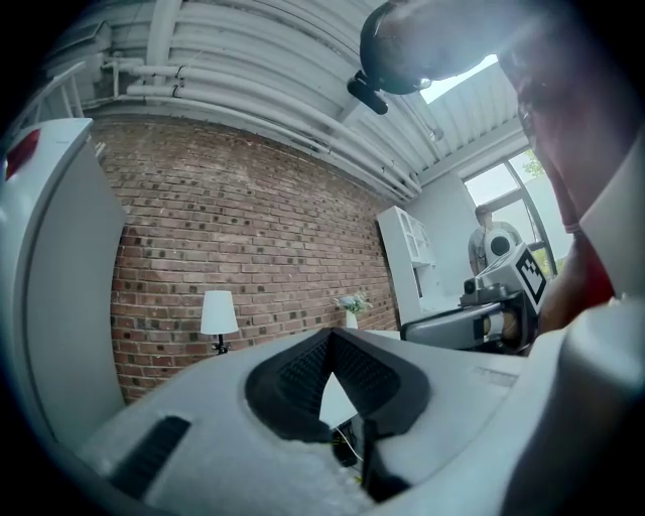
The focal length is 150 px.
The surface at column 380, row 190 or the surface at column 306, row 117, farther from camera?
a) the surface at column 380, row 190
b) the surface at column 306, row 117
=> a
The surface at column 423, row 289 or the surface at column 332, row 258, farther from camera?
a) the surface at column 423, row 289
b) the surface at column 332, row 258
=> a
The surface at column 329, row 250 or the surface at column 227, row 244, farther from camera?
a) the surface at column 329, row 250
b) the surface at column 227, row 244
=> a
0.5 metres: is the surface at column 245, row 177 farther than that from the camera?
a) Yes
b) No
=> a
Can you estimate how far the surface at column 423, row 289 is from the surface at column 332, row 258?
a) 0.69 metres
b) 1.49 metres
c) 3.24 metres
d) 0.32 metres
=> b
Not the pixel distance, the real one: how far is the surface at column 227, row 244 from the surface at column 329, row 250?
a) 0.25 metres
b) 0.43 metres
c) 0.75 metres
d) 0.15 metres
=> c
